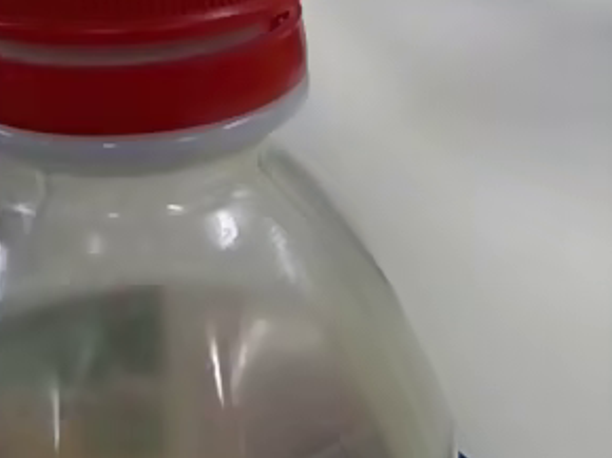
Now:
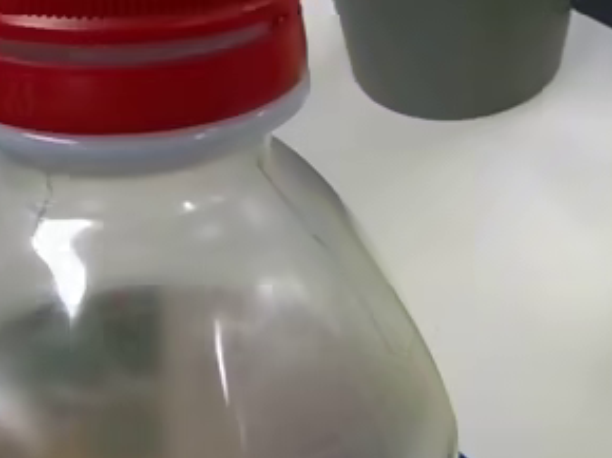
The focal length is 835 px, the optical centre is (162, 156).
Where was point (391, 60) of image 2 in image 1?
out of view
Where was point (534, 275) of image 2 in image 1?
out of view
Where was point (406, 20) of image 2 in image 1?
out of view
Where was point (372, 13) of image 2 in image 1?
out of view
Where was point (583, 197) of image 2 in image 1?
out of view
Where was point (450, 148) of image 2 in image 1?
out of view
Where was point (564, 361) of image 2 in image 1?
out of view
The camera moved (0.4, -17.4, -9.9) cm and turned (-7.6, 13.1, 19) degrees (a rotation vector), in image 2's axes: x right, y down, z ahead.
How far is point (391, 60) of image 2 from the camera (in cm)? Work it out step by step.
In image 1: out of view, so can't triangulate
Depth by eye ~ 59.0 cm
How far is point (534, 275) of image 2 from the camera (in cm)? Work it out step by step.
In image 1: out of view, so can't triangulate
Depth by eye ~ 48.9 cm
